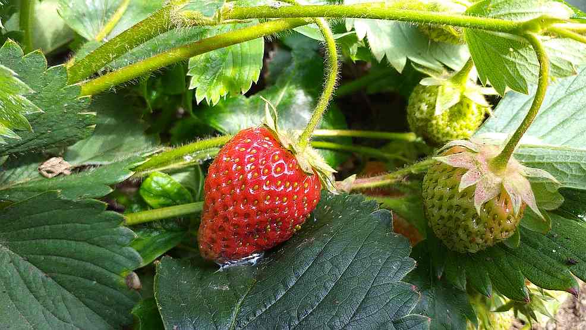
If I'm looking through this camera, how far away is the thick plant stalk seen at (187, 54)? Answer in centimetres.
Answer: Approx. 19.7 centimetres.
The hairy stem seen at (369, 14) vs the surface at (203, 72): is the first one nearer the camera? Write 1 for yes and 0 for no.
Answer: 1
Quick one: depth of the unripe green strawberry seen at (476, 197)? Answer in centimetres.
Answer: Approx. 18.4 centimetres.
